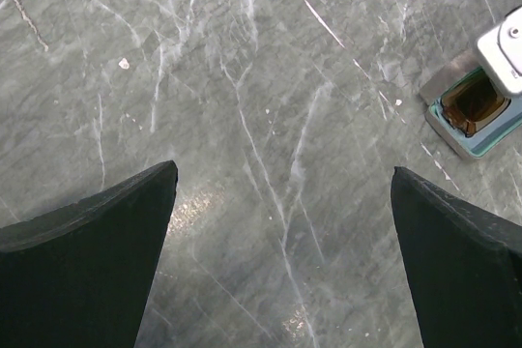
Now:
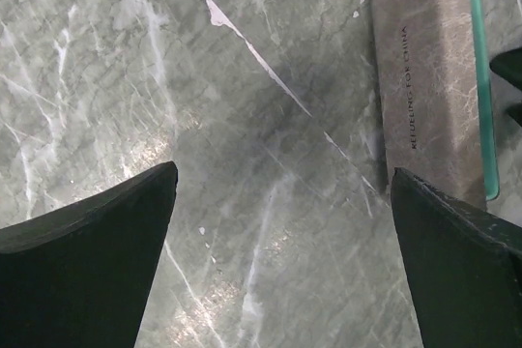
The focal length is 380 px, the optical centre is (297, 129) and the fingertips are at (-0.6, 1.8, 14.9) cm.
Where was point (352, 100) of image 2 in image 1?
[372, 41]
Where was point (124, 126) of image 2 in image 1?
[224, 39]
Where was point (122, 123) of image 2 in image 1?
[223, 37]
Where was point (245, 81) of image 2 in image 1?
[302, 22]
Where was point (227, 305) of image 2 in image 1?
[280, 167]
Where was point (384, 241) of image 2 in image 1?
[395, 138]
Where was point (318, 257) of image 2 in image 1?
[347, 142]
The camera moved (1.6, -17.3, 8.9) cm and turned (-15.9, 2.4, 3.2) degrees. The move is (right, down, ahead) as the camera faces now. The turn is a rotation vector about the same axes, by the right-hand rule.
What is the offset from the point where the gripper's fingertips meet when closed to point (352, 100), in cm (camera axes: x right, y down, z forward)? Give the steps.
Match in image 1: (372, 41)
Lens distortion: small
Without the rotation = (372, 41) rotated by (15.9, -2.4, -3.2) degrees = (354, -84)
Disparity in y = -84 − 100 = -184 px
Pixels from centre = -84 − 129 = -213 px
Depth = (focal length × move down − pixels from centre × move ahead) ÷ disparity = (380 × (-17.3) − (-213) × 8.9) ÷ (-184) = (-6574 − (-1895.7)) ÷ (-184) = -4678.3 ÷ (-184) = 25.4 cm
Right of the camera = (x − centre x) × depth ÷ focal length = (352 − 297) × 25.4 ÷ 380 = 3.7 cm
Down from the camera = (y − centre y) × depth ÷ focal length = (100 − 129) × 25.4 ÷ 380 = -1.9 cm
Offset = (right, down, depth) − fingertips = (3.7, -1.9, 25.4) − (-0.6, 1.8, 14.9) = (4.3, -3.7, 10.5) cm
Would closing now pinch that exact spot? no
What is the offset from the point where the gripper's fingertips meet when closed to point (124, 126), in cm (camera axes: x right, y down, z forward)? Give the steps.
Match in image 1: (224, 39)
Lens distortion: small
Without the rotation = (224, 39) rotated by (15.9, -2.4, -3.2) degrees = (189, -80)
Disparity in y = -80 − 126 = -206 px
Pixels from centre = -80 − 129 = -209 px
Depth = (focal length × move down − pixels from centre × move ahead) ÷ disparity = (380 × (-17.3) − (-209) × 8.9) ÷ (-206) = (-6574 − (-1860.1)) ÷ (-206) = -4713.9 ÷ (-206) = 22.9 cm
Right of the camera = (x − centre x) × depth ÷ focal length = (124 − 297) × 22.9 ÷ 380 = -10.4 cm
Down from the camera = (y − centre y) × depth ÷ focal length = (126 − 129) × 22.9 ÷ 380 = -0.2 cm
Offset = (right, down, depth) − fingertips = (-10.4, -0.2, 22.9) − (-0.6, 1.8, 14.9) = (-9.8, -2.0, 8.0) cm
Would closing now pinch that exact spot? no
